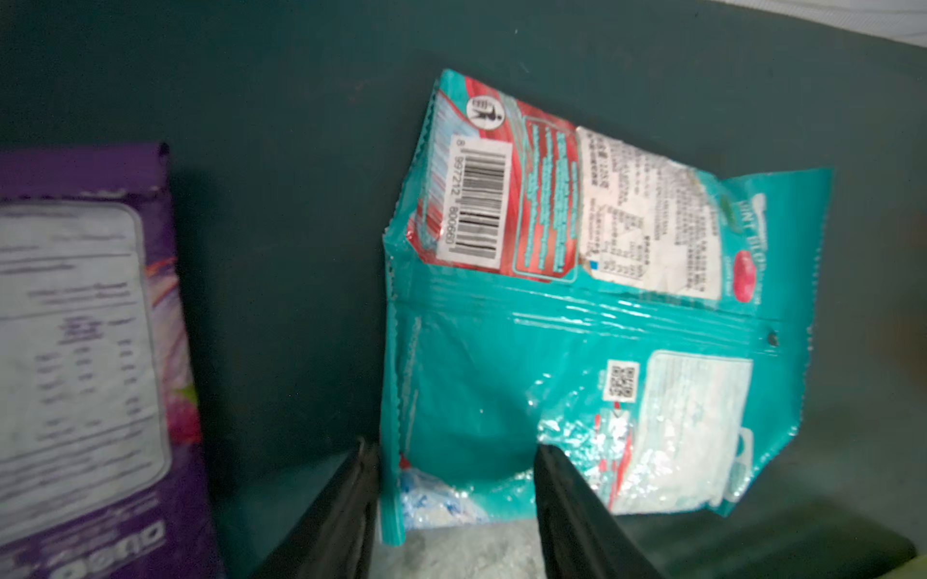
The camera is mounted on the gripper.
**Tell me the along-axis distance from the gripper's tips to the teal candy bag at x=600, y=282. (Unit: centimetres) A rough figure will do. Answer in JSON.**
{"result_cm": 2}

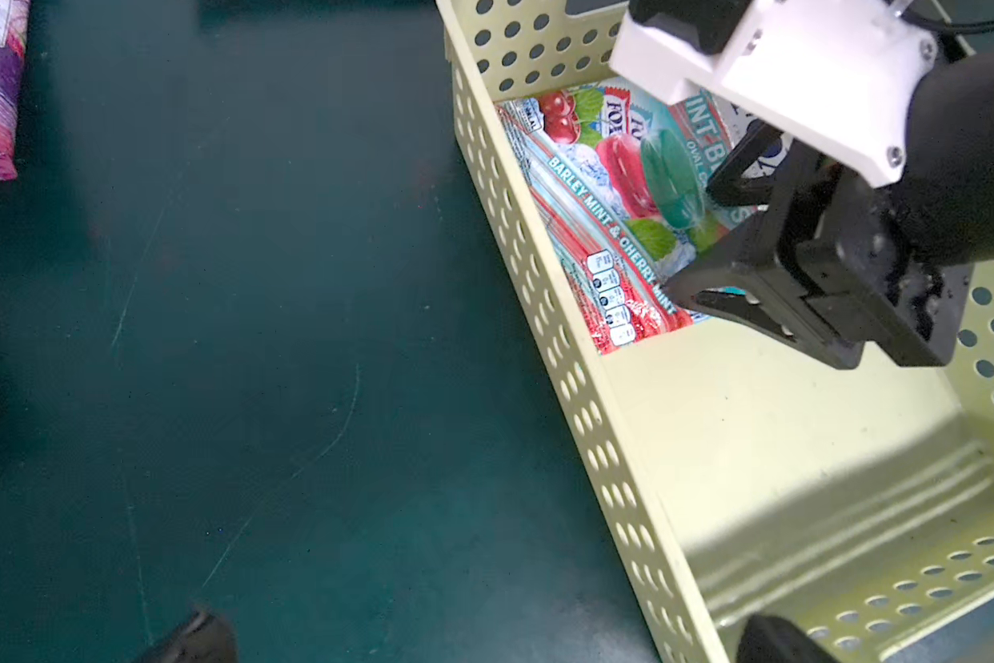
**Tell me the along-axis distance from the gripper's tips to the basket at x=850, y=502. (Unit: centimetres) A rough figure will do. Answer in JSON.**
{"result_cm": 13}

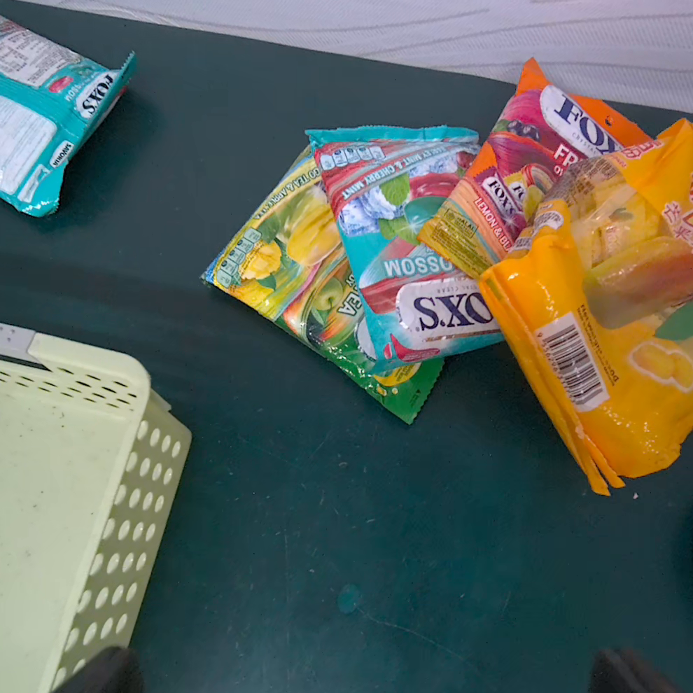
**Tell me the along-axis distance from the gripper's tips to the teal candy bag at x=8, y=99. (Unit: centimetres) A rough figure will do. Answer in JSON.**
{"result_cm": 33}

